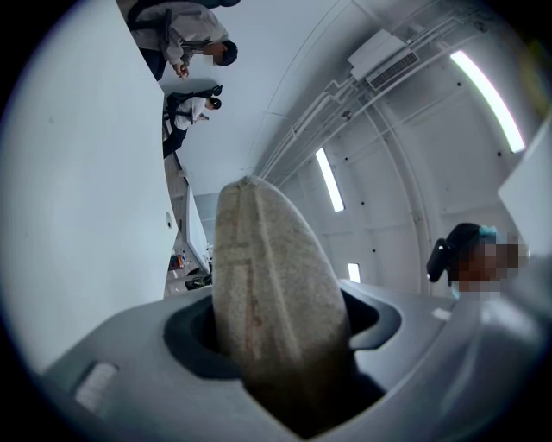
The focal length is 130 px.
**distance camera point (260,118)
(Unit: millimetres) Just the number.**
2312

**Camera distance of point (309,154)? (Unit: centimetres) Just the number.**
315.5

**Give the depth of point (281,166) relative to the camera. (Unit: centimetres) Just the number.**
399.5

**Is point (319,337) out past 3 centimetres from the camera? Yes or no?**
yes

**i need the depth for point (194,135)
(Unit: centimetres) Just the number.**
211.5

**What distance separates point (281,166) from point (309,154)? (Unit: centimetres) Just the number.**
110.6

